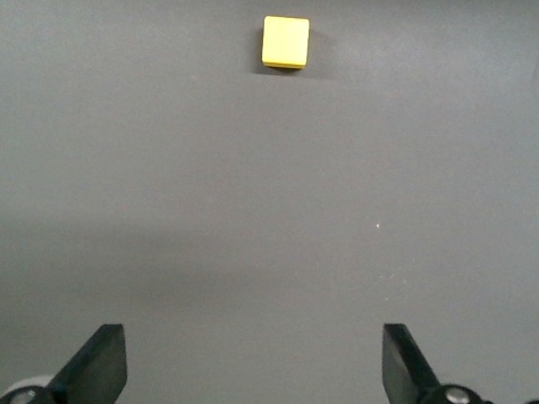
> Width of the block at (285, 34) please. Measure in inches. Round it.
2 inches
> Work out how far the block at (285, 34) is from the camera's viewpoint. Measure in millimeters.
488 millimeters
